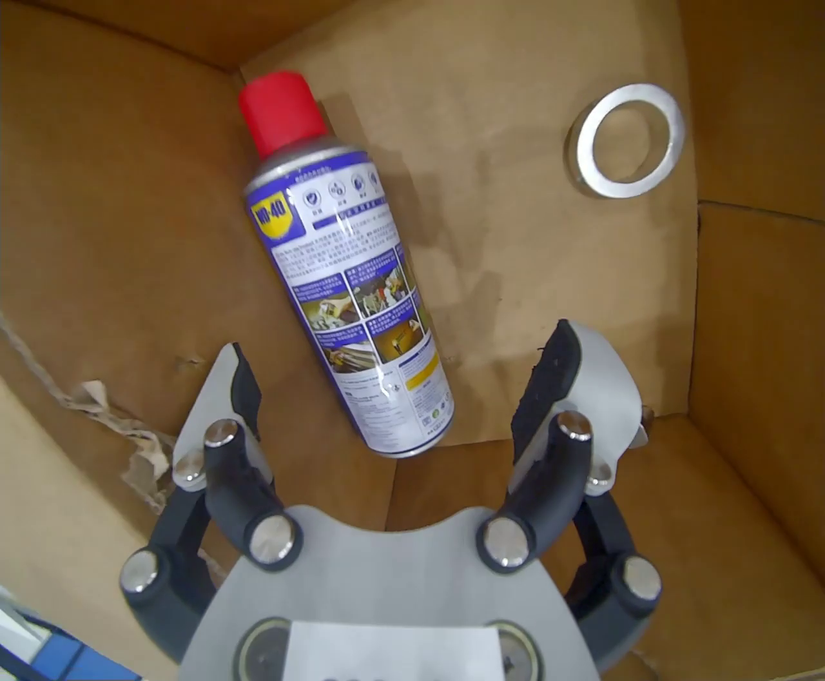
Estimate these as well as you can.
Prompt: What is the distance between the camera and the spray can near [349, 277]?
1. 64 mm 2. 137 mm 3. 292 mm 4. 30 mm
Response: 2. 137 mm

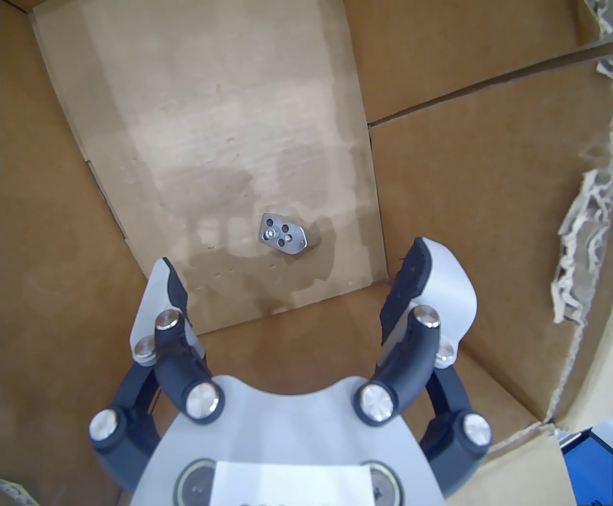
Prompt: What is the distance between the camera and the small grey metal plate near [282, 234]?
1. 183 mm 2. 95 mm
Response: 1. 183 mm

